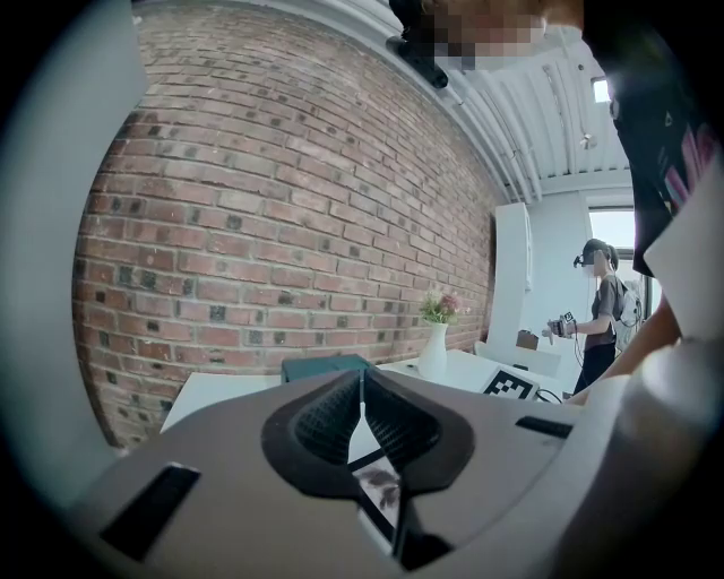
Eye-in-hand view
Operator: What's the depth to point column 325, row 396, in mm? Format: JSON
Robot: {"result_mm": 70}
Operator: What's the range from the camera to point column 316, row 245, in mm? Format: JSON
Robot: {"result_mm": 503}
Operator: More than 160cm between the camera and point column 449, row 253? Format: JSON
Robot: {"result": false}
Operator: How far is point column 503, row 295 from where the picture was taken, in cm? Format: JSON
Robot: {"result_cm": 119.7}
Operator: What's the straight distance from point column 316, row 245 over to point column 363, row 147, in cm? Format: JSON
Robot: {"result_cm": 45.6}
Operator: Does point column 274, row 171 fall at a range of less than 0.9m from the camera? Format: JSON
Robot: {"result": true}
